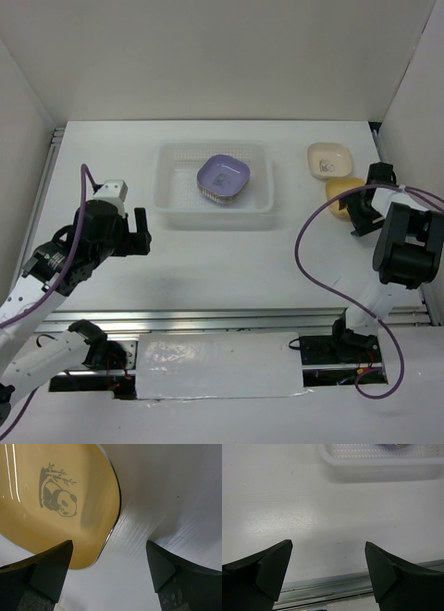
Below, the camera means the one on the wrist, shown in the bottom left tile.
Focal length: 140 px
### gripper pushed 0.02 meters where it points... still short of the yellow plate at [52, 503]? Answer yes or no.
yes

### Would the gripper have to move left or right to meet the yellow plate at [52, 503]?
My answer: left.

